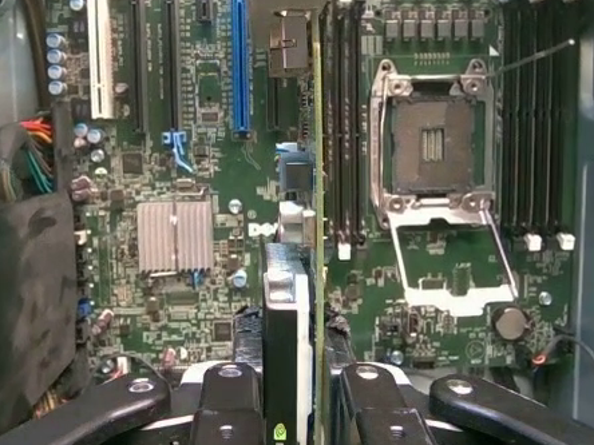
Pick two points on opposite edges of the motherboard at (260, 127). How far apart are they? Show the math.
Physical size ≈ 30.5 cm
Opposite edges: (73, 136), (574, 112)
Apparent size = √((574 − 73)² + (136 − 112)²) = 502 px
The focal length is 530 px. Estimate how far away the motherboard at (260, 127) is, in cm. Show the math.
Depth = focal length × physical size / apparent size = 530 × 30.5 / 502 = 32.2 cm
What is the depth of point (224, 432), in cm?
8.3
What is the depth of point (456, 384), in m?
0.100
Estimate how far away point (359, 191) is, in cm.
32.1
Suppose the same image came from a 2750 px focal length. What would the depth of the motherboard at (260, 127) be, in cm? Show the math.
Depth = focal length × physical size / apparent size = 2750 × 30.5 / 502 = 167.1 cm
